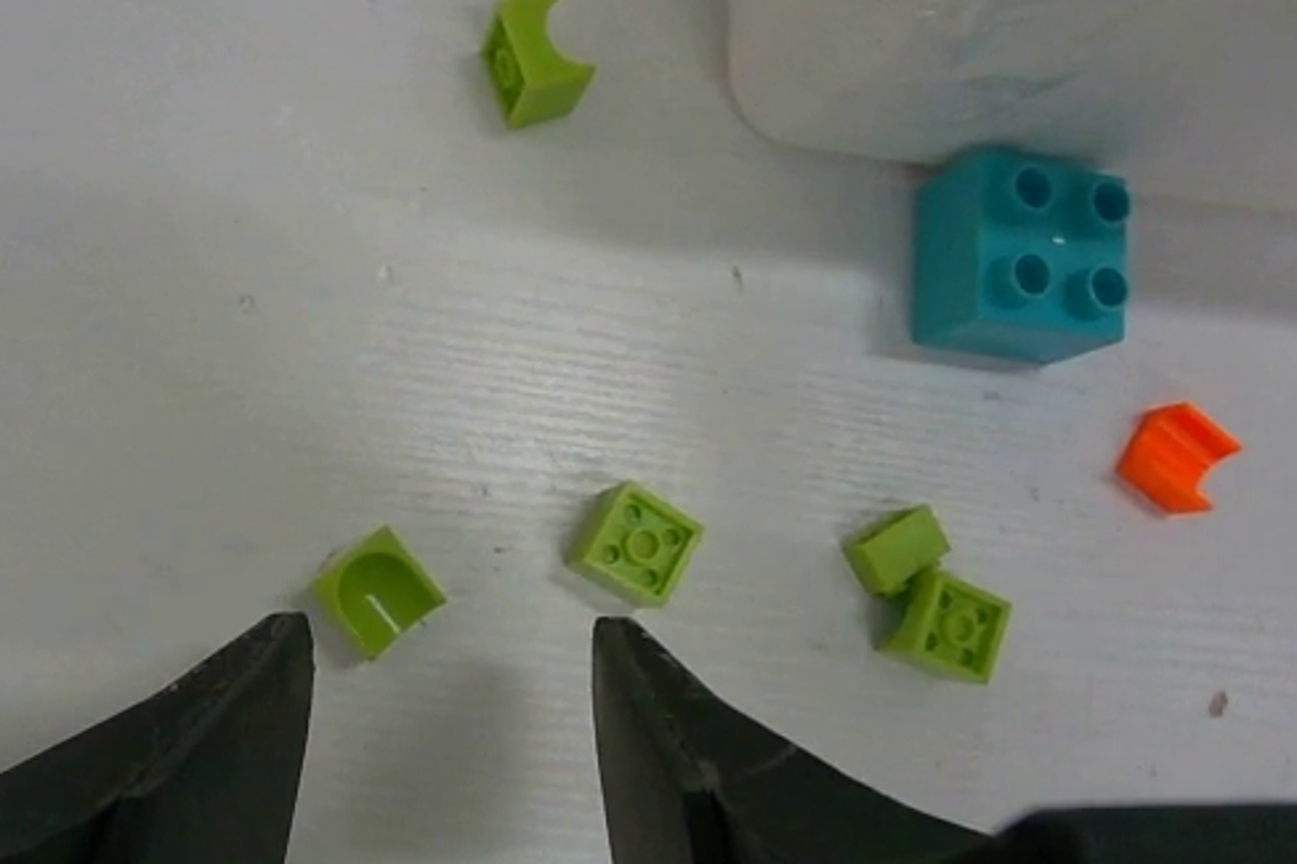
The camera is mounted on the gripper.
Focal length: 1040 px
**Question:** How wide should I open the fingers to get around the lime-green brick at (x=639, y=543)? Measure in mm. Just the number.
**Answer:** 18

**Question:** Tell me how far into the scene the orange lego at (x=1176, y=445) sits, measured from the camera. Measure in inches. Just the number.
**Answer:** 8.1

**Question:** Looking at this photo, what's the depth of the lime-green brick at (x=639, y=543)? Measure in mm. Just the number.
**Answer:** 175

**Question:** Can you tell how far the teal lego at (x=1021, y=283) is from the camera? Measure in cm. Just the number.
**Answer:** 18.6

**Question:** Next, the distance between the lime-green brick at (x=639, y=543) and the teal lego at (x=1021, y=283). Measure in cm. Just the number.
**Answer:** 8.5

